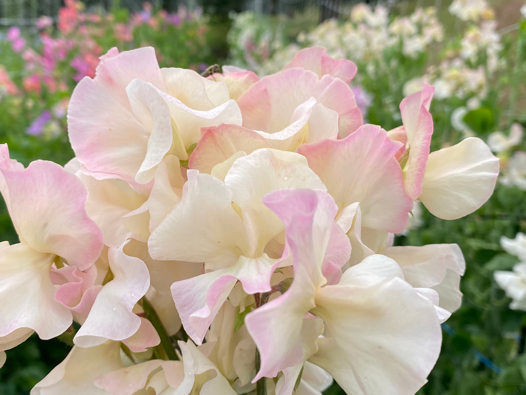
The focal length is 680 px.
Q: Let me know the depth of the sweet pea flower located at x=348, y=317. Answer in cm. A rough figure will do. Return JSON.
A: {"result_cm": 18}
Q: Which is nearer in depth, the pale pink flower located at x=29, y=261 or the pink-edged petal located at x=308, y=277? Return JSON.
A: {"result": "pink-edged petal"}
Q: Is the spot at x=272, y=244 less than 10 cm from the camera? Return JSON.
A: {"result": false}
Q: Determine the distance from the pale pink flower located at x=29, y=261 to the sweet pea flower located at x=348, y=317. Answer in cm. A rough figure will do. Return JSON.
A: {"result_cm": 9}
